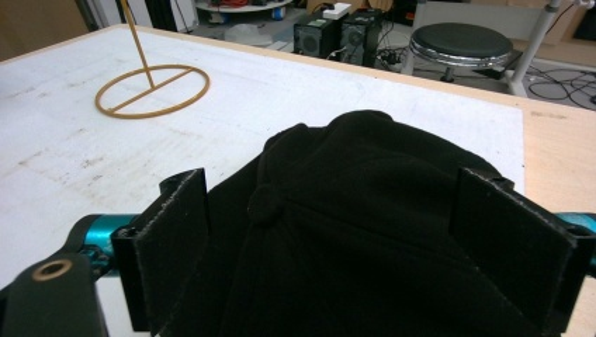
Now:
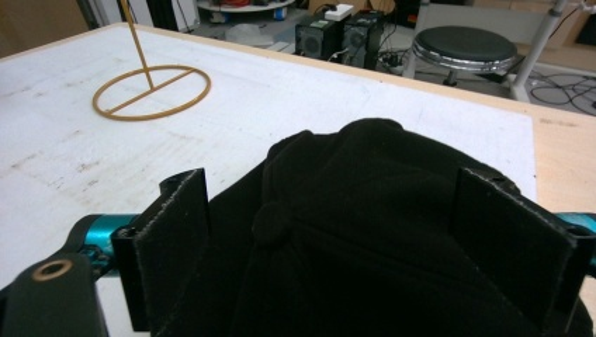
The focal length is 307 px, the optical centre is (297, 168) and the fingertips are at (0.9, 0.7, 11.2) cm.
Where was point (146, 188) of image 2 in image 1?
[149, 182]
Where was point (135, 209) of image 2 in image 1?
[138, 203]
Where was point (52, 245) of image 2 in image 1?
[60, 235]
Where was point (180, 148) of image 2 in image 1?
[181, 143]
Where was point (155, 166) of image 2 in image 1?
[157, 161]
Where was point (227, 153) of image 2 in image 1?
[225, 148]
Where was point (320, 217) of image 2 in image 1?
[311, 199]
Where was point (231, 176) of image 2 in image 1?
[229, 169]
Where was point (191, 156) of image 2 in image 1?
[192, 151]
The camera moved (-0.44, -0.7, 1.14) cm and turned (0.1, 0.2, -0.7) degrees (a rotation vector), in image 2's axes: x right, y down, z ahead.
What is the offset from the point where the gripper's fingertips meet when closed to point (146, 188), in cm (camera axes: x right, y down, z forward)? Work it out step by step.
In image 1: (149, 182)
Lens distortion: small
With the camera's turn undone = (149, 182) rotated by (-0.1, -0.2, 0.7) degrees = (148, 181)
Disparity in y = 181 - 188 = -7 px, too small to triangulate
Estimated depth ≈ 29.1 cm
Right of the camera = (x - centre x) · depth / focal length = (146 - 297) · 29.1 / 307 = -14.3 cm
Down from the camera = (y - centre y) · depth / focal length = (188 - 168) · 29.1 / 307 = 1.9 cm
Offset = (right, down, depth) - fingertips = (-14.3, 1.9, 29.1) - (0.9, 0.7, 11.2) = (-15.2, 1.2, 17.9) cm
Between the fingers? no
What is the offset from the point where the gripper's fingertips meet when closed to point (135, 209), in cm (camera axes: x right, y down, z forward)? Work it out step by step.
In image 1: (138, 203)
Lens distortion: small
With the camera's turn undone = (138, 203) rotated by (-0.1, -0.2, 0.7) degrees = (136, 202)
Disparity in y = 202 - 209 = -7 px, too small to triangulate
Estimated depth ≈ 27.2 cm
Right of the camera ≈ -14.5 cm
Down from the camera ≈ 3.7 cm
Offset = (right, down, depth) - fingertips = (-14.5, 3.7, 27.2) - (0.9, 0.7, 11.2) = (-15.4, 3.0, 16.0) cm
Between the fingers? no
